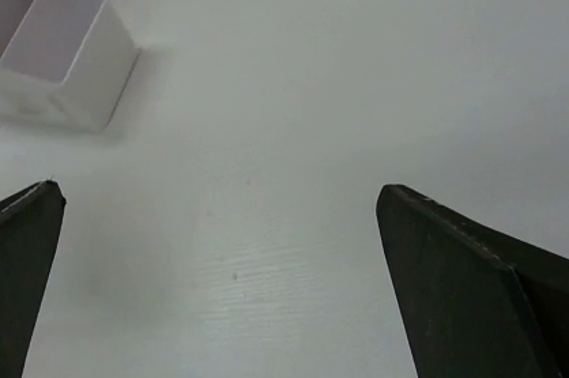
claw tip to the white compartment box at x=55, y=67 distance (mm): 328
